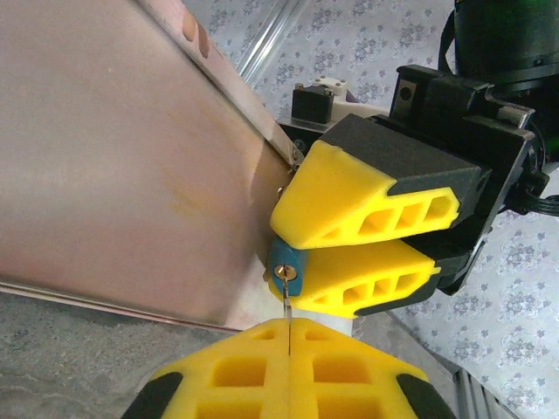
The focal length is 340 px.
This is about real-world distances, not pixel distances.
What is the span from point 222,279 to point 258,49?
0.729 m

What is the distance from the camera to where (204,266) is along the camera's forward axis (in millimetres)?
106

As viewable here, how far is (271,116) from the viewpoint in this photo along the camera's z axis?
0.131 meters

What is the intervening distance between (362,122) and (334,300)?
0.073m

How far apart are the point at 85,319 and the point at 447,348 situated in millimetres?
643

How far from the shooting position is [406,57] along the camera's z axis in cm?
65.0

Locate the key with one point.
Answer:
(287, 311)

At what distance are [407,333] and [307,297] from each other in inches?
22.92

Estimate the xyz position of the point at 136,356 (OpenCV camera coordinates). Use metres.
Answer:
(-0.114, 0.113, 0.263)

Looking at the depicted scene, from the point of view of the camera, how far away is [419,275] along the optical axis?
138mm

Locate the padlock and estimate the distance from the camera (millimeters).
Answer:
(286, 258), 115 millimeters

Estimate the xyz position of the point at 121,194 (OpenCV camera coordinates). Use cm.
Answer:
(-3.8, -0.4, 8.1)

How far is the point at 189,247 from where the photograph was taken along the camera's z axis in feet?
0.327

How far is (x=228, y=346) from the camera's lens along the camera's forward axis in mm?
74

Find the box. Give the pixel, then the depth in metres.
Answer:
(132,175), 0.083 metres

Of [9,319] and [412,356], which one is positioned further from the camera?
[412,356]

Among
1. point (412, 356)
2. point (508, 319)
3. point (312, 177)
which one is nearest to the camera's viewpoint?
point (312, 177)

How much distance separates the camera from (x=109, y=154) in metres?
0.078

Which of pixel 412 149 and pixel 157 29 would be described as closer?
pixel 157 29

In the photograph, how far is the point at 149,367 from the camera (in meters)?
0.262
